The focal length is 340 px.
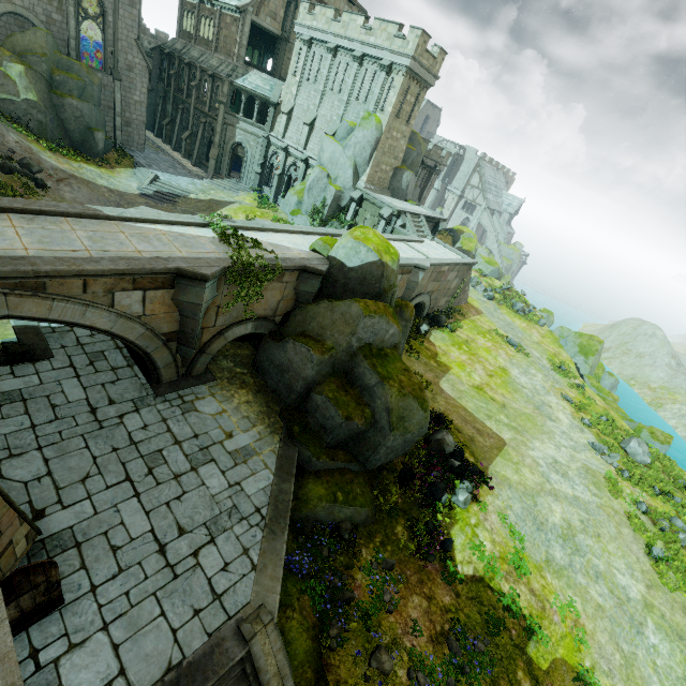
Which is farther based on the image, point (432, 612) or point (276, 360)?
point (276, 360)

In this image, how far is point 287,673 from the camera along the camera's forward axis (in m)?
8.16

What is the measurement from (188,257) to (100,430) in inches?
237

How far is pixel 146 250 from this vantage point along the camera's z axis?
10789mm

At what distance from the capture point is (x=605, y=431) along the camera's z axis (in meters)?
22.5

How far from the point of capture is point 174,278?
1052 centimetres

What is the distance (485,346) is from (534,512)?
14638 mm

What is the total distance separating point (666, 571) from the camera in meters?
14.3

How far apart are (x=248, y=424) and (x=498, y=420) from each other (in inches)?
544

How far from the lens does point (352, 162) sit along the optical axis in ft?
92.7

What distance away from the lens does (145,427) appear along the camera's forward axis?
11258 millimetres

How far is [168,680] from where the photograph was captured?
6965mm

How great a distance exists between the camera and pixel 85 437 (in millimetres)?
10281

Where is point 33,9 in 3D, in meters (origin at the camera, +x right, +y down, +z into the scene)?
(-23.53, -25.40, 26.09)

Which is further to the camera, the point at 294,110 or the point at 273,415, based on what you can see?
the point at 294,110

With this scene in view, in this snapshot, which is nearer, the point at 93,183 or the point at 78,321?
the point at 78,321

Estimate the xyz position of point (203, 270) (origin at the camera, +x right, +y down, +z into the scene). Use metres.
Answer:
(-4.33, -2.24, 10.62)

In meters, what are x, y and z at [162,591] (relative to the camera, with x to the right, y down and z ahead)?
(-4.25, 5.84, 8.08)

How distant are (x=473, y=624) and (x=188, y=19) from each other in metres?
57.4

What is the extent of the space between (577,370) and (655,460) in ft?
38.9

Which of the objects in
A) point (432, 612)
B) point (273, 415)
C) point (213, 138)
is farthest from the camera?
point (213, 138)

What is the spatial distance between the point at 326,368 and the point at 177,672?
896cm

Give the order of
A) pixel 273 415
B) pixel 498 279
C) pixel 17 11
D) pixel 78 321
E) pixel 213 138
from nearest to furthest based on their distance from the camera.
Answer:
1. pixel 78 321
2. pixel 273 415
3. pixel 17 11
4. pixel 213 138
5. pixel 498 279
